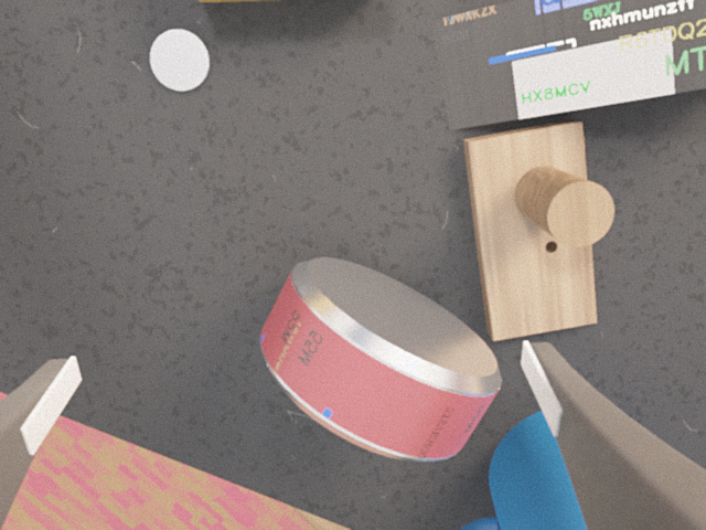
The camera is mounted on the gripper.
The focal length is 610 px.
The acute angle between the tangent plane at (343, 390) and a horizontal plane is 20 deg.
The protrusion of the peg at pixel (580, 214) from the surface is 1.6 inches.
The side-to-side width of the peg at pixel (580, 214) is 0.9 inches.
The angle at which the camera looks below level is 73 deg.
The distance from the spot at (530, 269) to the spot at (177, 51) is 6.5 inches.
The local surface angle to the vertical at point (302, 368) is 50 deg.
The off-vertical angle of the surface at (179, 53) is 90 deg.
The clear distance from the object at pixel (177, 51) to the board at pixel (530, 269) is 4.1 inches.
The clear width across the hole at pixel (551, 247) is 0.2 inches.
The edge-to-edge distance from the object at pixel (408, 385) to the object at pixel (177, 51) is 3.1 inches.
